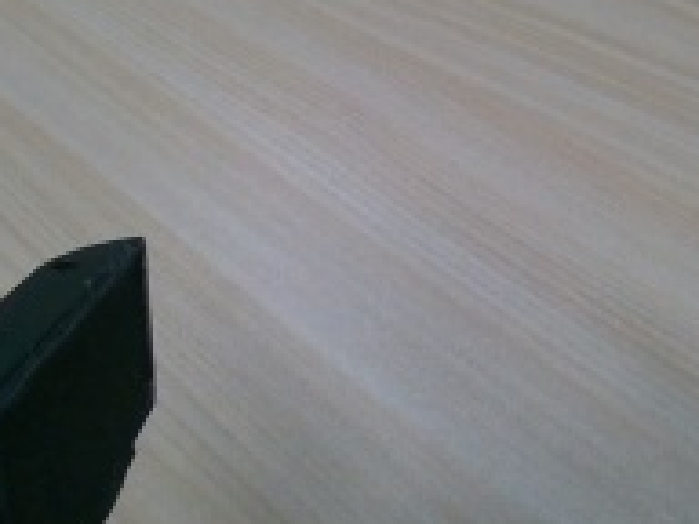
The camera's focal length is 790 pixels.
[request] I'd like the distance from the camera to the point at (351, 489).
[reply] Approximately 14.0 cm.
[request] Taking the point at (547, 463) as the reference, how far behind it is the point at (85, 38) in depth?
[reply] Approximately 8.3 cm.
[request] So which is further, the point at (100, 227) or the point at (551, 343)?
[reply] The point at (100, 227).
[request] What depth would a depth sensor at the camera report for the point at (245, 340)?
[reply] Approximately 16.0 cm.
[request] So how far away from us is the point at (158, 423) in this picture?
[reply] Approximately 15.1 cm.
